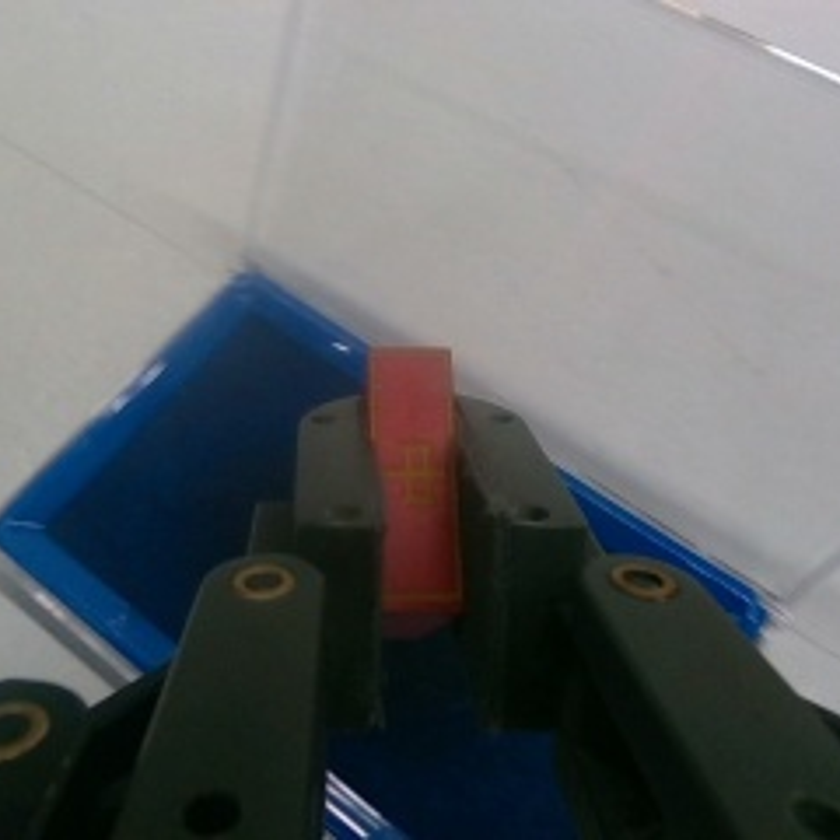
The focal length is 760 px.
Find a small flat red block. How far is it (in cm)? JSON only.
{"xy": [411, 474], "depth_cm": 9.4}
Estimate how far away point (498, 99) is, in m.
0.226
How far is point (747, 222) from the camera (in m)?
0.206
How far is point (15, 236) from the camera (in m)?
0.203
